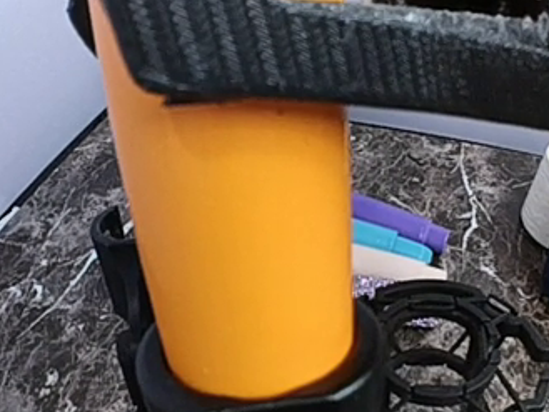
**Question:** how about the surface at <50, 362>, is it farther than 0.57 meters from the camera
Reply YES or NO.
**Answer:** NO

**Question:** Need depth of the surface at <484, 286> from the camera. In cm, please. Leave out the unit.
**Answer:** 49.8

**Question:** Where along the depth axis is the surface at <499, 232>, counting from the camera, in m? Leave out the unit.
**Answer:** 0.556

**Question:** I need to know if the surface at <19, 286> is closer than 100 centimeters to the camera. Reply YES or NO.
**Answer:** YES

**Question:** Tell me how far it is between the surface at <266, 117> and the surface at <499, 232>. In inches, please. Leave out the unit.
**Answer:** 21.3

